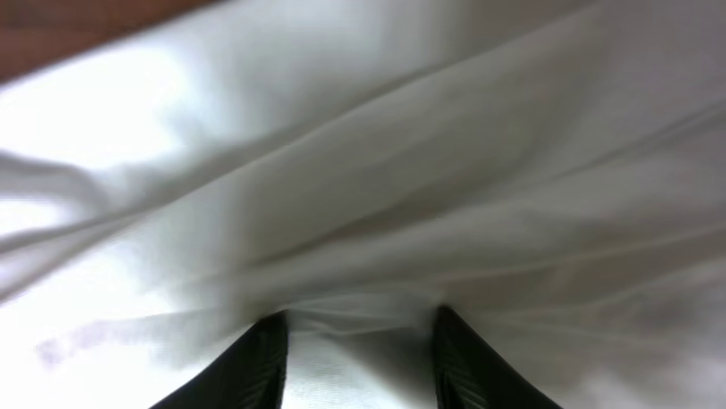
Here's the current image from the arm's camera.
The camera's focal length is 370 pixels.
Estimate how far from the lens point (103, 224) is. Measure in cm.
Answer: 10.1
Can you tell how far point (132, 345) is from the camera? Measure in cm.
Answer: 10.5
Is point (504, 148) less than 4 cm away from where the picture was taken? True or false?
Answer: false
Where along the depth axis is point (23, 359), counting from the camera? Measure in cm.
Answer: 10.8
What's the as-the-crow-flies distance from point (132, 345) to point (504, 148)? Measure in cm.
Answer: 11.6
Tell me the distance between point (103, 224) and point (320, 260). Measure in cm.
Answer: 6.1
